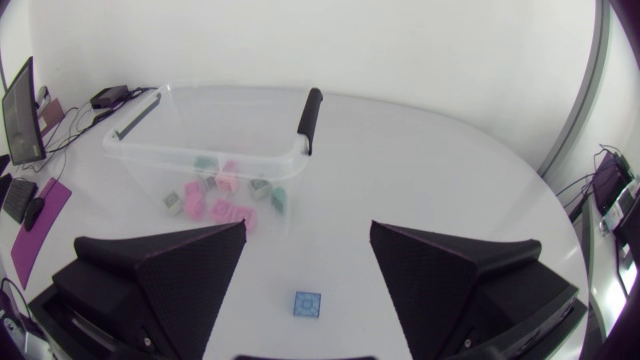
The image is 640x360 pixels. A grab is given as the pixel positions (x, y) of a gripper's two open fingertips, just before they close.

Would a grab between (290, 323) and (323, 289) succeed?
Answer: Yes

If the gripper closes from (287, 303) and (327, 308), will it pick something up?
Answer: Yes

